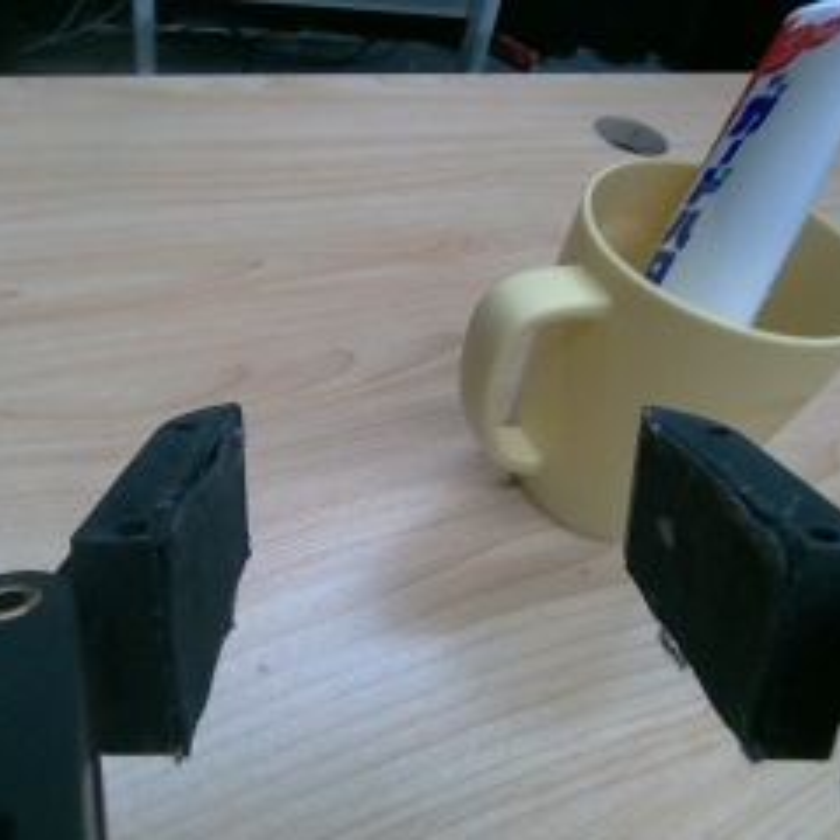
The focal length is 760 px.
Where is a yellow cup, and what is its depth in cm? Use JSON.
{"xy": [631, 351], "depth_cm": 20.0}
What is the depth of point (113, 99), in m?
0.40
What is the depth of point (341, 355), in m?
0.30
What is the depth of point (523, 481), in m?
0.27
